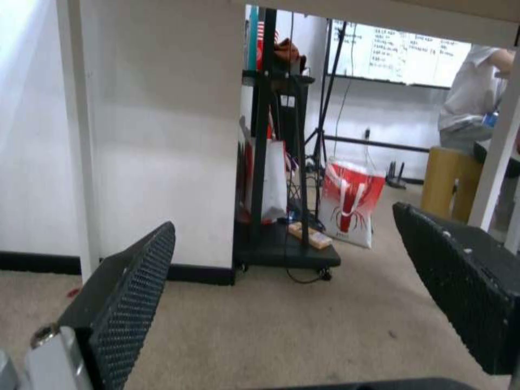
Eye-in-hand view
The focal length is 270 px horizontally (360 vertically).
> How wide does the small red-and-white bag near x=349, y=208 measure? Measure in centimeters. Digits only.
26.8
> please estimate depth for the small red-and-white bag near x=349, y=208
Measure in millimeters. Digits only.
1328
